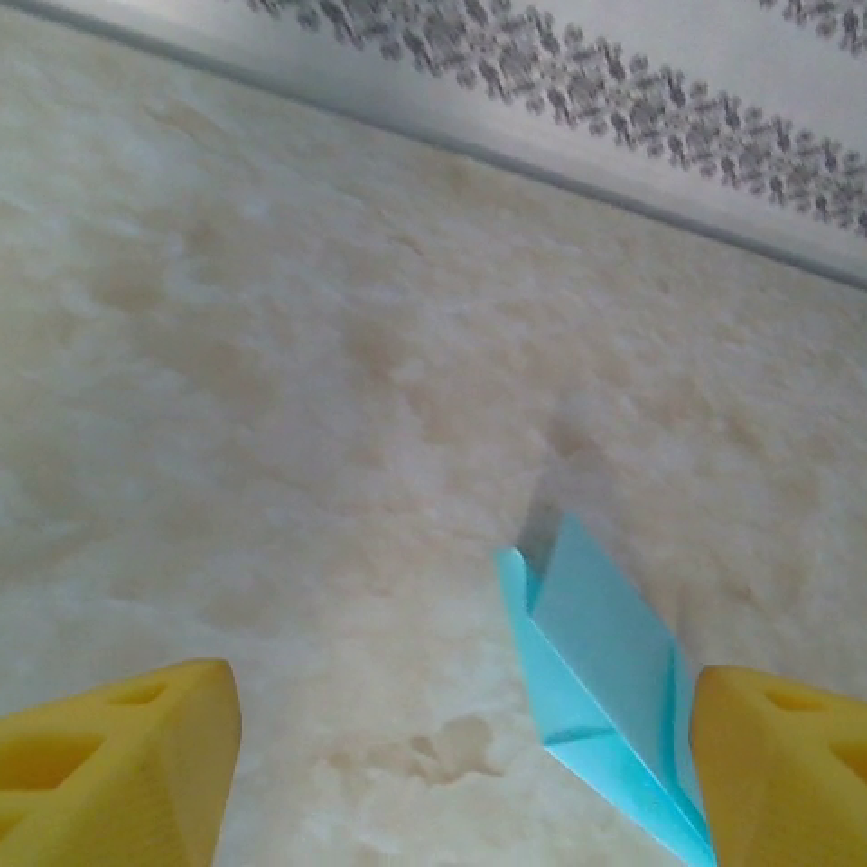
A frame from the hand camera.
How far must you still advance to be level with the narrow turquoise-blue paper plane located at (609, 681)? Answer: 17.2cm
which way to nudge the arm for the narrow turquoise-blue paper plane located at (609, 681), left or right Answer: right
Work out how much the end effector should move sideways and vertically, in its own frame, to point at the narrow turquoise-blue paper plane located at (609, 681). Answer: 6.6cm right; 16.8cm down
